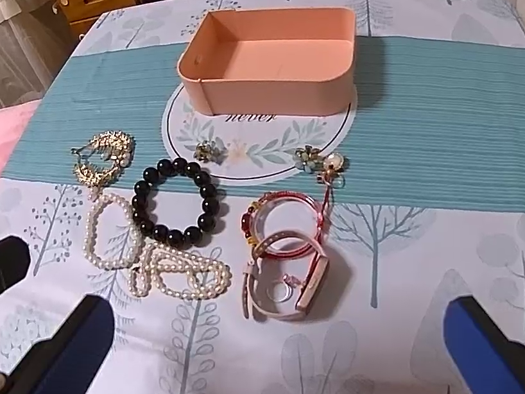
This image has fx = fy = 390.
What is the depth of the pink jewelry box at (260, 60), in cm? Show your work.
Real span: about 18.8 cm
Endpoints: (178, 60), (353, 61)
Span in pixels = sqrt((353 - 178)^2 + (61 - 60)^2) = 175 px
Distance = focal length * real span / span in pixels = 390 * 18.8 / 175 = 41.9 cm
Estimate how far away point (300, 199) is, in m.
0.32
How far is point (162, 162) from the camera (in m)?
0.36
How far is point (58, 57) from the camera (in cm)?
128.3
